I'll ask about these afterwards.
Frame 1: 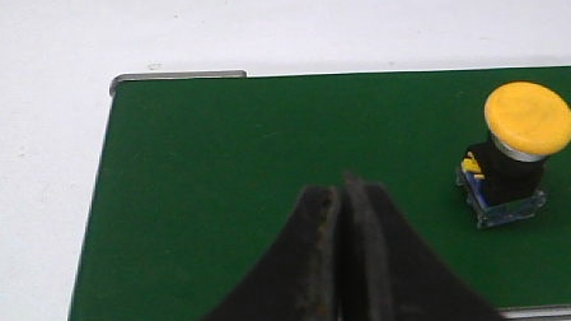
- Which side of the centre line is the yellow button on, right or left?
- right
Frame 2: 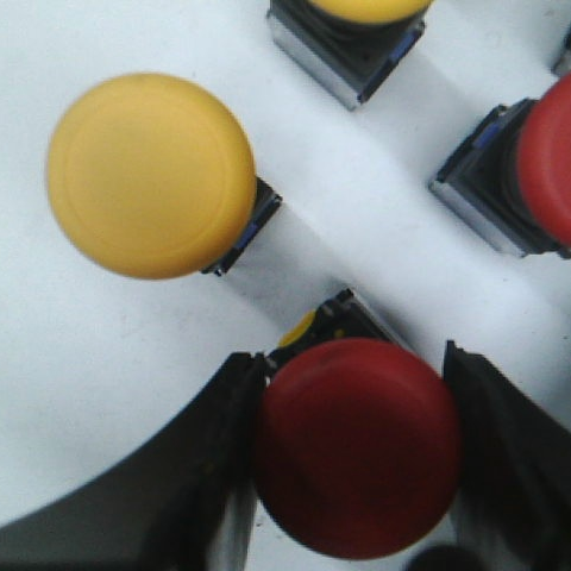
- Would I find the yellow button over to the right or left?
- left
